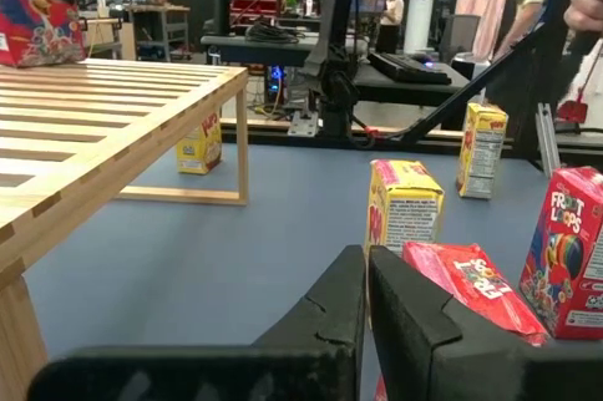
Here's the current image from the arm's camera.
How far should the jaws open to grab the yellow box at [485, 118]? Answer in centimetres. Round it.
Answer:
5 centimetres.
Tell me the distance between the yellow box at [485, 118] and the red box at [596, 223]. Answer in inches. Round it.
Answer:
11 inches.
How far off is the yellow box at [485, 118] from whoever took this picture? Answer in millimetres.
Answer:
530 millimetres.
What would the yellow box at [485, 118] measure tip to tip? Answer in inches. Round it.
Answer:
5 inches.
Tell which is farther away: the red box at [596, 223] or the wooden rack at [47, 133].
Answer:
The red box.
